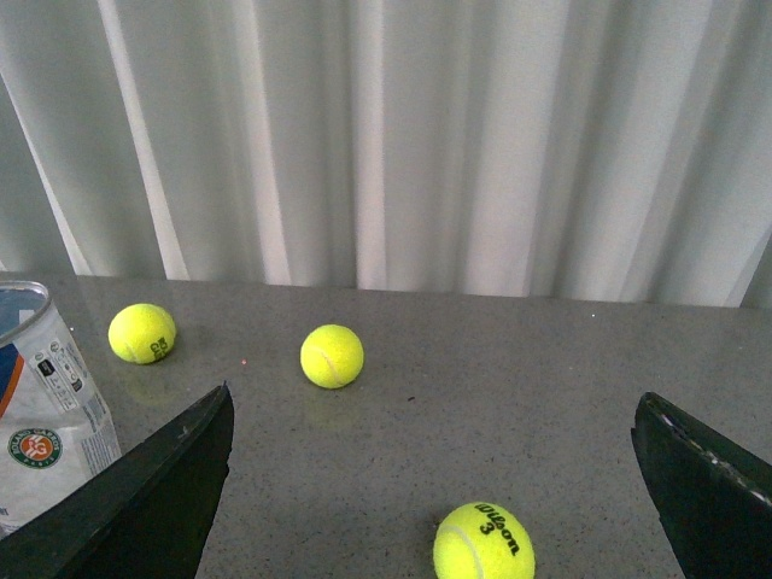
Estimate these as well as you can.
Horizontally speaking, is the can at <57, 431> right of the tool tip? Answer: No.
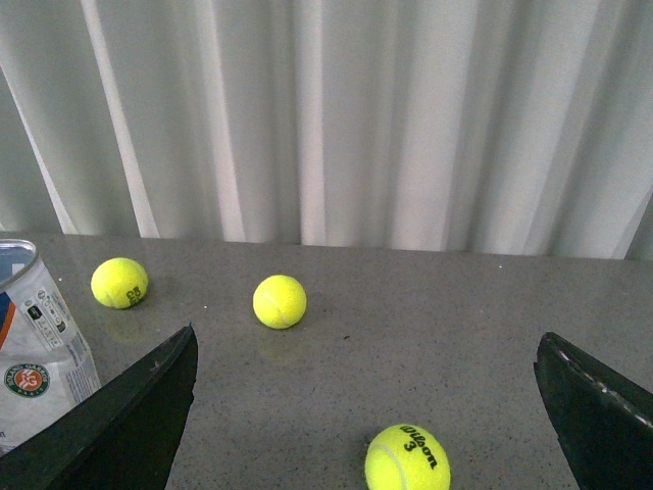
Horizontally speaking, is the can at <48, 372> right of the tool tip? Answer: No.
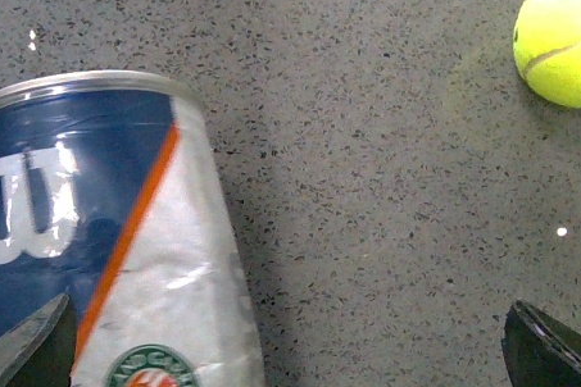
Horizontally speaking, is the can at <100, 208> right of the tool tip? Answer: No.
